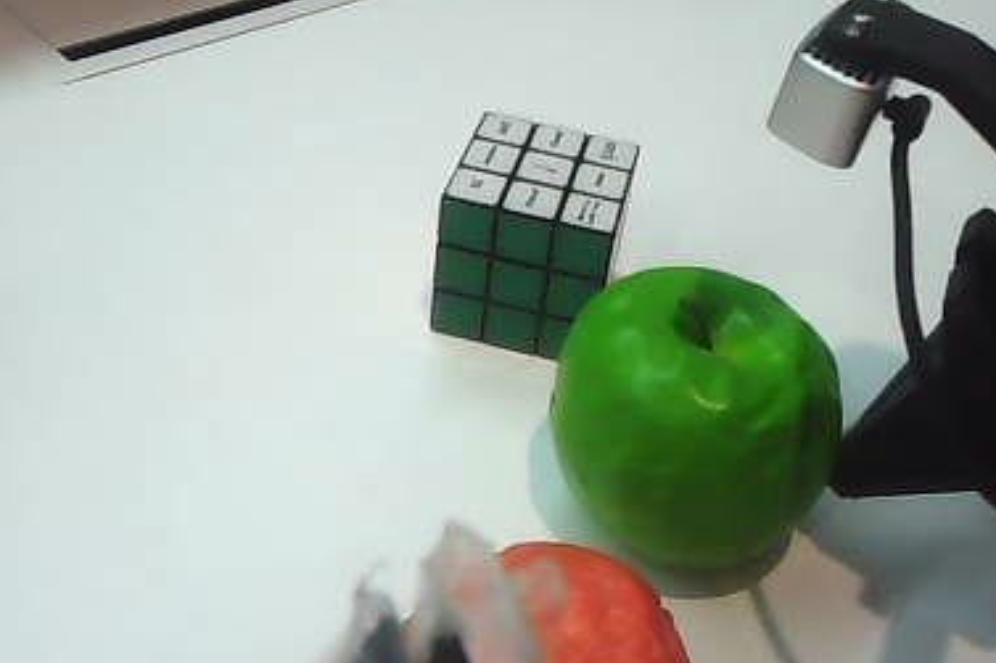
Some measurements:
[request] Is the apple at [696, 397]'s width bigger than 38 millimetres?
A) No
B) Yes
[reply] B)
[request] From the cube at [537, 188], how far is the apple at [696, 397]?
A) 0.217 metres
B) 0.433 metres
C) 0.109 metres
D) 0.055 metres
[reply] C)
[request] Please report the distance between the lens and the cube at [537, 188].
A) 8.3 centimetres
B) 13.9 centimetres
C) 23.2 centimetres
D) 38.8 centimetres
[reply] D)
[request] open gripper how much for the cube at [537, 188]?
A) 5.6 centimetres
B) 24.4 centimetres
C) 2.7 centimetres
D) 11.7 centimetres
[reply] A)
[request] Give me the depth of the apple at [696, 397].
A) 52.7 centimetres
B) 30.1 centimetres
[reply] B)
